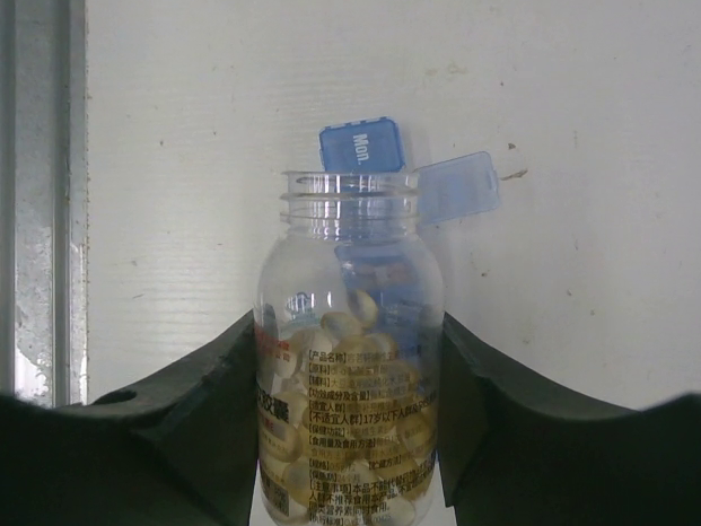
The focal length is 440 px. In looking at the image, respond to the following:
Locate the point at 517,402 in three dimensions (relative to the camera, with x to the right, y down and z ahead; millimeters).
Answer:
(27, 23, 71)

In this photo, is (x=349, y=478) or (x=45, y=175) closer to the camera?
(x=349, y=478)

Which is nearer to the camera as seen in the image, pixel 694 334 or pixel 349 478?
pixel 349 478

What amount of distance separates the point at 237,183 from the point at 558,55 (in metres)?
0.192

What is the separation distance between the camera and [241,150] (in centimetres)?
23.8

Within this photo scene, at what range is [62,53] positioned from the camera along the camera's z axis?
0.242 metres

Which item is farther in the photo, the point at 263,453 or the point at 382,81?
the point at 382,81

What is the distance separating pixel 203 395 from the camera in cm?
7.9

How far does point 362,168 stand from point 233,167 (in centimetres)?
7.3

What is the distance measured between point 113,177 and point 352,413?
0.667 feet

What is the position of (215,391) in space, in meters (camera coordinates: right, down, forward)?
(-0.026, 0.025, 0.085)

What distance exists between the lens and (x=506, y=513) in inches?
2.96

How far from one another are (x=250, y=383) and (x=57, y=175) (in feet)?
0.661

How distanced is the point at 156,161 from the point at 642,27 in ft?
0.922

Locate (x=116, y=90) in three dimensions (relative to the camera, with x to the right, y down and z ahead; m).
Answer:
(-0.127, -0.094, 0.238)

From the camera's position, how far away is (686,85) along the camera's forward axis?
24.3 centimetres

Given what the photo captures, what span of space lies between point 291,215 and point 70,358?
194 mm

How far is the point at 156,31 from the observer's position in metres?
0.240

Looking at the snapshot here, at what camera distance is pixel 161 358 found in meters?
0.232

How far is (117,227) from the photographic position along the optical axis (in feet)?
0.770

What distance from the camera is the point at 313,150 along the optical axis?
238 mm
